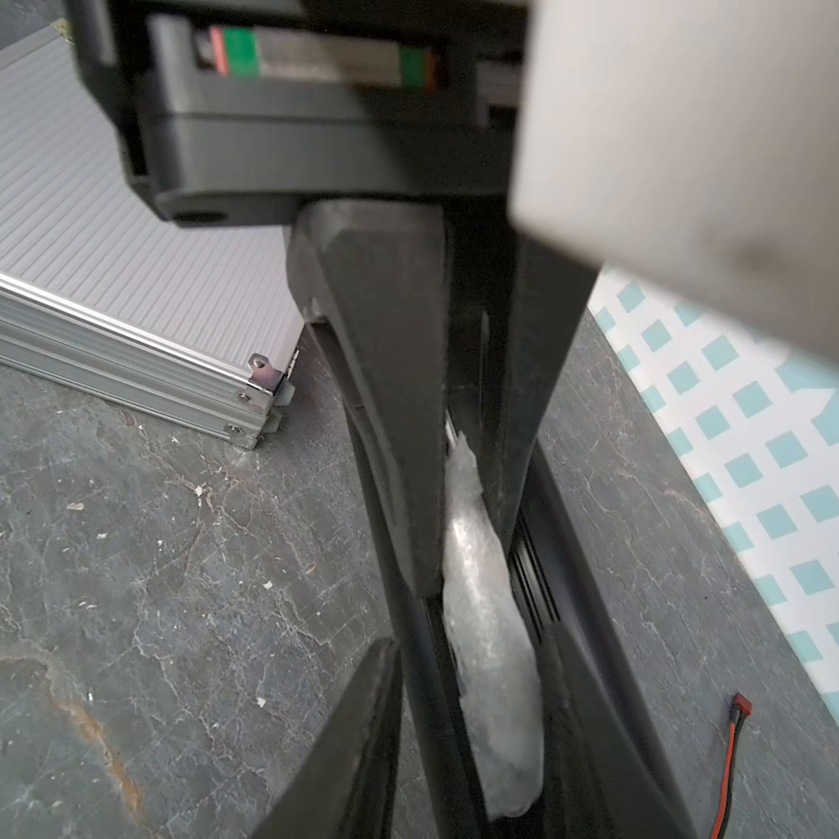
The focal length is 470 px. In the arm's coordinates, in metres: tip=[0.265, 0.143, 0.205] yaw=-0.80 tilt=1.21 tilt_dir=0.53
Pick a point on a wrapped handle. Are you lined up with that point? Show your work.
Wrapped handle: at (491, 654)
Going straight down, the gripper lands at: (466, 675)
Error right in the picture ~ 0.002 m
Error up in the picture ~ 0.002 m
Picture right, in the arm's axes = (cos(yaw), sin(yaw)) = (cos(-0.80), sin(-0.80)) = (0.697, -0.717)
Picture up, in the arm's axes = (-sin(yaw), cos(yaw)) = (0.717, 0.697)
Move = error right * picture right + error up * picture up = 0.002 * (0.697, -0.717) + 0.002 * (0.717, 0.697) = (0.003, 0.000) m
Goal = tip + move = (0.265, 0.143) + (0.003, 0.000) = (0.268, 0.143) m
Distance to move = sqrt(0.003**2 + 0.000**2) = 0.003 m
Lined up (within 0.02 m)? 0.003 < 0.02, so yes
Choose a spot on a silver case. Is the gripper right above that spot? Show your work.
Silver case: at (55, 218)
Going straight down, the gripper lands at: (466, 675)
Error right in the picture ~ -0.167 m
Error up in the picture ~ 0.198 m
Picture right, in the arm's axes = (cos(yaw), sin(yaw)) = (cos(-0.80), sin(-0.80)) = (0.697, -0.717)
Picture up, in the arm's axes = (-sin(yaw), cos(yaw)) = (0.717, 0.697)
Move = error right * picture right + error up * picture up = -0.167 * (0.697, -0.717) + 0.198 * (0.717, 0.697) = (0.026, 0.258) m
Goal = tip + move = (0.265, 0.143) + (0.026, 0.258) = (0.291, 0.401) m
Distance to move = sqrt(0.026**2 + 0.258**2) = 0.259 m
Lined up (within 0.02 m)? 0.259 >= 0.02, so no
